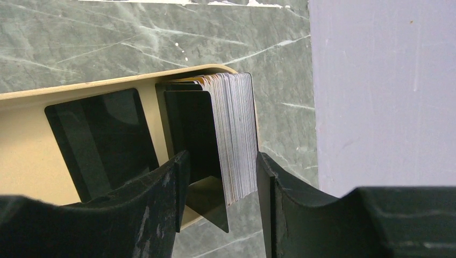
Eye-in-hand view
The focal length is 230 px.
How much left-right adjustment before the fingers are lined up with the oblong tan tray at (35, 177) (inches)? left: 4.3
